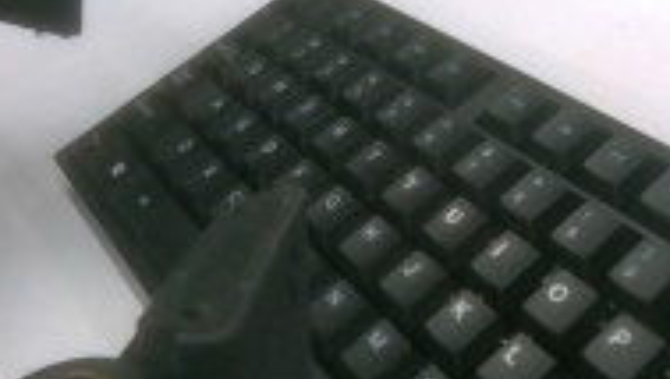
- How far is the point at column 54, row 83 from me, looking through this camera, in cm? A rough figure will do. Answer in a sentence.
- Relative to the camera, the point at column 54, row 83 sits at a depth of 37 cm.
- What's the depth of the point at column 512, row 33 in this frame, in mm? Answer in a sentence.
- From where the picture was taken, the point at column 512, row 33 is about 282 mm away.
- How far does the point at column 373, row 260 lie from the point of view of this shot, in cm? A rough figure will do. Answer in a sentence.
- The point at column 373, row 260 has a depth from the camera of 20 cm.
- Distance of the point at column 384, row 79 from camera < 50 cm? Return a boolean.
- true
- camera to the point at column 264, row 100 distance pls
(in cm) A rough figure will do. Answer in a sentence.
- From the viewpoint of this photo, the point at column 264, row 100 is 27 cm away.
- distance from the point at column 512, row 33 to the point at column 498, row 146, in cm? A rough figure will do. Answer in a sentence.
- As the crow flies, the point at column 512, row 33 to the point at column 498, row 146 is 8 cm.
